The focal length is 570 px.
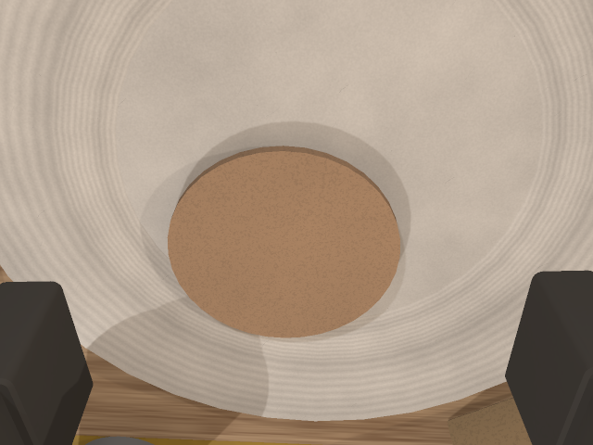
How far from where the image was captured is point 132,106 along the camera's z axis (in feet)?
0.622

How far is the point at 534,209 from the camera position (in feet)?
0.686

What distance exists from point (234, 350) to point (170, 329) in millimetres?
29

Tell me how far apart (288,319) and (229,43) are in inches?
4.44

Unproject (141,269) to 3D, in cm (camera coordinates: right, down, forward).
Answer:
(-6.1, 1.8, 22.5)

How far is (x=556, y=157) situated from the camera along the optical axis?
19.7 cm

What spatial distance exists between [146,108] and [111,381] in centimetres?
14.7

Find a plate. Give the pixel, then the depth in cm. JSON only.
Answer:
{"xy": [339, 86], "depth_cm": 18.5}

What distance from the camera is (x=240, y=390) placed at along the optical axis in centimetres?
25.6

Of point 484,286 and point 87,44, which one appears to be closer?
point 87,44

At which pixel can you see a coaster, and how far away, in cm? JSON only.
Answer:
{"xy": [283, 242], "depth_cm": 21.3}

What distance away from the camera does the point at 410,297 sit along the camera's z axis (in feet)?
0.772

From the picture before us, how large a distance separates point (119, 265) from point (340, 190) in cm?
9.1

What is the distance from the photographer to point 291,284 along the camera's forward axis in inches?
8.81

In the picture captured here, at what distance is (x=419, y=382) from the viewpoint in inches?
9.92

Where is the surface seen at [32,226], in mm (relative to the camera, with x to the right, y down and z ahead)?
(-96, 2, 208)

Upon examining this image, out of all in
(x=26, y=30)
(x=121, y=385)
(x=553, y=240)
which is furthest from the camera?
(x=121, y=385)

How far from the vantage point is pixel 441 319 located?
0.779ft

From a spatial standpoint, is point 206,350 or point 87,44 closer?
point 87,44
